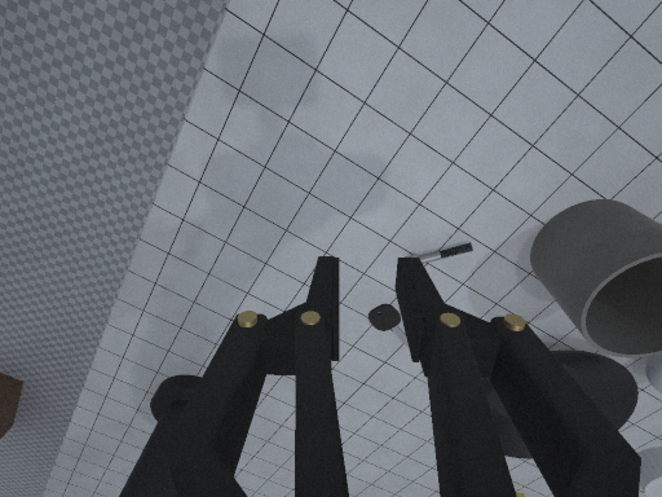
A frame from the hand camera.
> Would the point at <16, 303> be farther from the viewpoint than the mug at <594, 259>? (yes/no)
Yes.
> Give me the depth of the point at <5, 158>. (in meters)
1.247 m from the camera.
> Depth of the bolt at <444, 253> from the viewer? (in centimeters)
Roughly 30.1 cm.
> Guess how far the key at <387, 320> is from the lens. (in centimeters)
Depth: 34.5 cm.
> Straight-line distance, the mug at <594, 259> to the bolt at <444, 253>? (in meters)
0.102 m or so.
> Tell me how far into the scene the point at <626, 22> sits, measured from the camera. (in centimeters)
That's 22.3 cm.
